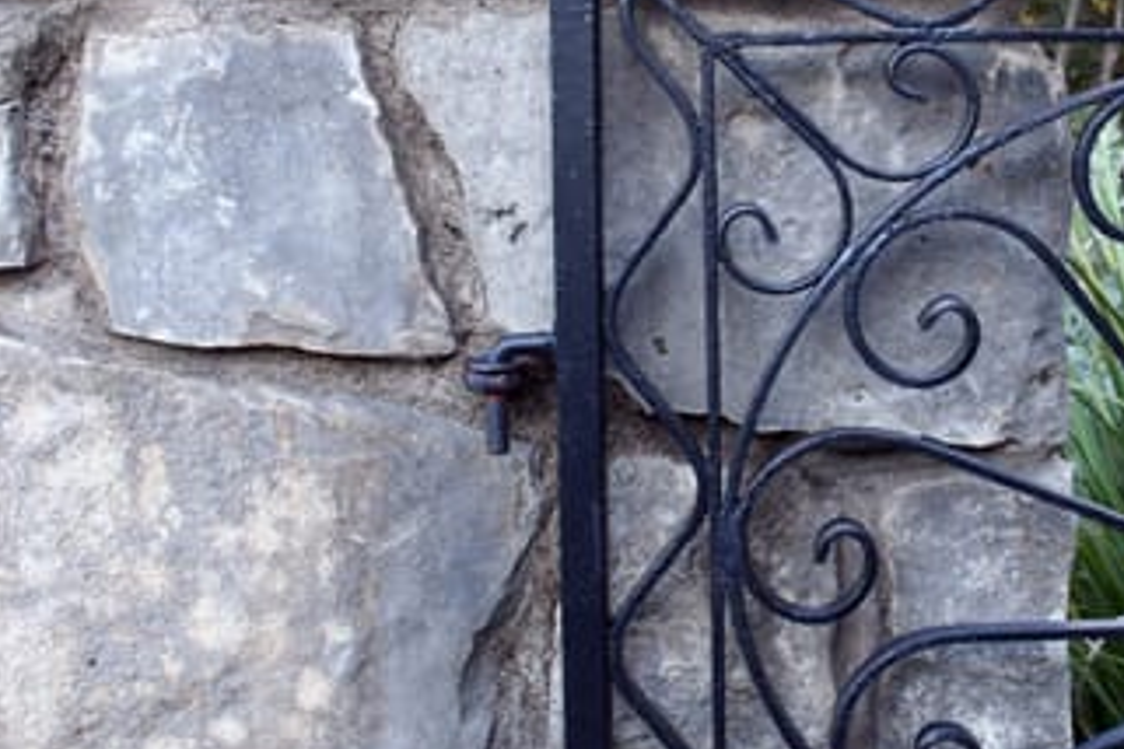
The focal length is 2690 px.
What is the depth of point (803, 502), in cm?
171.8
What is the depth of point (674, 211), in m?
1.63
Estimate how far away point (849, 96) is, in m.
1.69
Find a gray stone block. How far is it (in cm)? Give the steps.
Position in the image: (842, 215)
Endpoints: (607, 110), (1062, 337)
Size in pixels = sqrt((1062 - 607)^2 + (337 - 110)^2) = 508 px
Real size ≈ 32.0 cm
Distance from the camera = focal length * real size / size in pixels = 2690 * 32.0 / 508 = 169.4 cm
